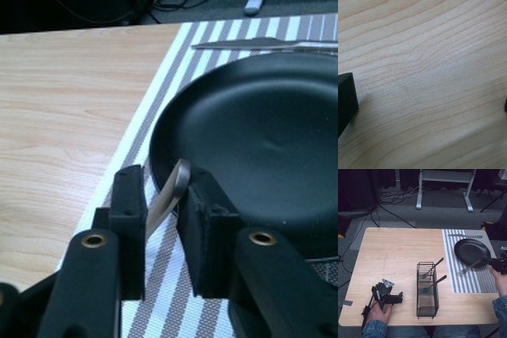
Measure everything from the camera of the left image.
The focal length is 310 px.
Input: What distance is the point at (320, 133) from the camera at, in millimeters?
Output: That's 272 mm.
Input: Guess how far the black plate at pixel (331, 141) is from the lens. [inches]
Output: That's 10.4 in.
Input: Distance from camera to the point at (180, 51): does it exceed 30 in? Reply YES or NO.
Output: NO
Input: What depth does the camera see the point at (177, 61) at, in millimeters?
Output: Its depth is about 386 mm.
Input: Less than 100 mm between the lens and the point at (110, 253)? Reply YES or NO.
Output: YES
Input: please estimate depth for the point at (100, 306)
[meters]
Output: 0.050 m from the camera.
